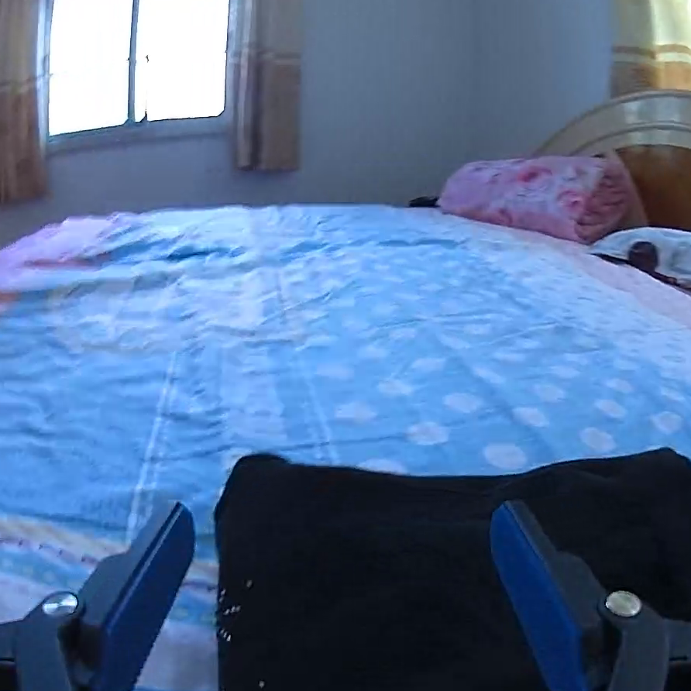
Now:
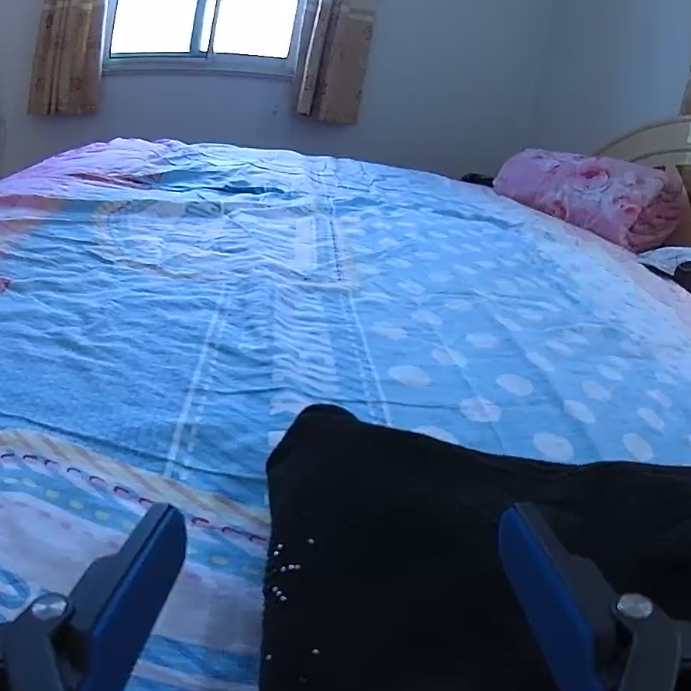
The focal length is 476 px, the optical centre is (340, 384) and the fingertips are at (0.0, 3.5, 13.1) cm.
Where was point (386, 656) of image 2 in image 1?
[335, 680]
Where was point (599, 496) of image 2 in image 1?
[547, 499]
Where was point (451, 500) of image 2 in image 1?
[387, 527]
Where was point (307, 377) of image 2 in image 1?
[255, 431]
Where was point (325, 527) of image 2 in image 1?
[267, 568]
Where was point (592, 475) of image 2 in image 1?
[537, 479]
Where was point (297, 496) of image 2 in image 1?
[238, 543]
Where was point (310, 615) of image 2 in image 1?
[262, 650]
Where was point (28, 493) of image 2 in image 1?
[6, 571]
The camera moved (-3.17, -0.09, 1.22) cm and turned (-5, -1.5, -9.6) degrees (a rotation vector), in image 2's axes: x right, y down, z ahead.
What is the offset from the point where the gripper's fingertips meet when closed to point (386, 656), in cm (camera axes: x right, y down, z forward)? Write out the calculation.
Same point in image 1: (335, 680)
Lens distortion: too large to triangulate
Estimated depth ≈ 15.3 cm
Right of the camera ≈ 1.7 cm
Down from the camera ≈ 9.9 cm
Offset = (right, down, depth) - fingertips = (1.7, 9.9, 15.3) - (0.0, 3.5, 13.1) = (1.7, 6.4, 2.2) cm
If I closed now, would that point be between the fingertips? no
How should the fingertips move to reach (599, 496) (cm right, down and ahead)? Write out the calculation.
Same point in image 1: (547, 499)
Lens distortion: too large to triangulate
Estimated depth ≈ 22.2 cm
Right of the camera ≈ 13.9 cm
Down from the camera ≈ 6.0 cm
Offset = (right, down, depth) - fingertips = (13.9, 6.0, 22.2) - (0.0, 3.5, 13.1) = (13.9, 2.5, 9.1) cm
If I closed now, would that point be between the fingertips? no
